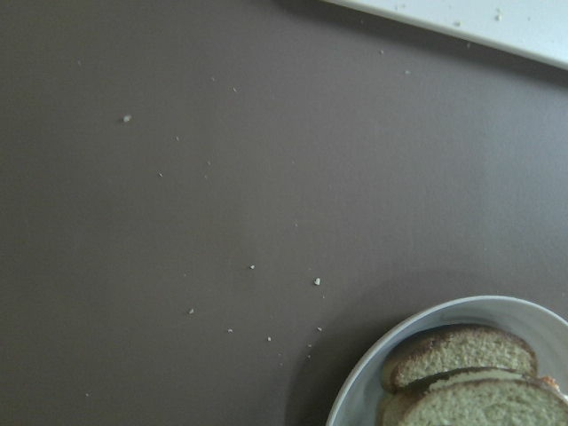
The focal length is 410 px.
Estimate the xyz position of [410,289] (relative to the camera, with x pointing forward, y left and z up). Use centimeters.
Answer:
(26.2, -8.0, -4.7)

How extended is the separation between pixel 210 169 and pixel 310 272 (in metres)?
0.09

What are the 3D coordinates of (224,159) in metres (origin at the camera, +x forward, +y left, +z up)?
(0.237, 0.034, 0.032)

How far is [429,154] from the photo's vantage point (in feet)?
0.86

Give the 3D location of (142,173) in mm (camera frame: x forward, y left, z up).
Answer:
(227, 78, 23)

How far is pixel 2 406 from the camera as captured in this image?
0.21m

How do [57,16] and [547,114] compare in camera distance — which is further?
[547,114]

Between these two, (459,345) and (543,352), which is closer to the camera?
(459,345)

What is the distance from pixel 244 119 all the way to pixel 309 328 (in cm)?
13.0

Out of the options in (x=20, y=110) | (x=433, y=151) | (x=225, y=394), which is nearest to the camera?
(x=20, y=110)

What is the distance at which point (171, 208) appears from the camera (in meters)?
0.23

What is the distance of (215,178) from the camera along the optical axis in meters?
0.24

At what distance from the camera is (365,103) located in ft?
0.83

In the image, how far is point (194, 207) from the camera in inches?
9.19

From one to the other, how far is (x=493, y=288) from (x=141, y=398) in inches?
9.04

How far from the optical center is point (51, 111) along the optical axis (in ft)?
0.71

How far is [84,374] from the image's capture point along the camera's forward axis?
0.22 m

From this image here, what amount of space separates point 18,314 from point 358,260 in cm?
19.1

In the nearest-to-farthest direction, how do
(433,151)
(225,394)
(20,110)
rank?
(20,110), (225,394), (433,151)

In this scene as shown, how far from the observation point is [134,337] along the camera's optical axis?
227 mm

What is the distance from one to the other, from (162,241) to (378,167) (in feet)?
0.45

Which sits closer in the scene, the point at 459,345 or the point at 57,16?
the point at 57,16

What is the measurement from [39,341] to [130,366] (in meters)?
0.05
